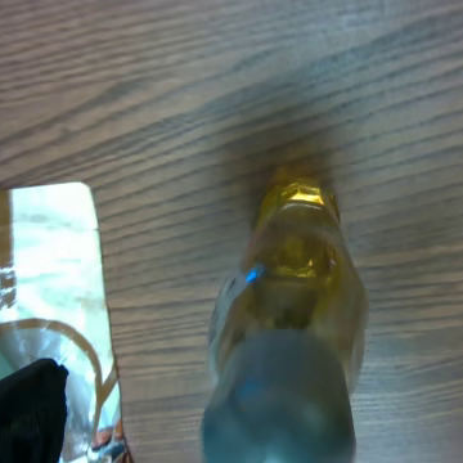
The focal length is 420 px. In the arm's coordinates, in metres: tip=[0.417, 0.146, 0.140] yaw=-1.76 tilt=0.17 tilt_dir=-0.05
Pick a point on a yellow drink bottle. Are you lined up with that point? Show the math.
Yellow drink bottle: pixel (282, 362)
Where the gripper would land: (282, 382)
Gap right in the picture ≈ 0.000 m
Gap up in the picture ≈ 0.010 m
Picture right, in the arm's axes = (cos(yaw), sin(yaw)) = (cos(-1.76), sin(-1.76)) = (-0.188, -0.982)
Picture up, in the arm's axes = (-sin(yaw), cos(yaw)) = (0.982, -0.188)
Move = gap right * picture right + gap up * picture up = 0.000 * (-0.188, -0.982) + 0.010 * (0.982, -0.188) = (0.010, -0.002) m
Goal = tip + move = (0.417, 0.146) + (0.010, -0.002) = (0.427, 0.144) m
Distance to move = sqrt(0.010^2 + (-0.002)^2) = 0.010 m
Lined up (within 0.02 m)? 0.010 < 0.02, so yes
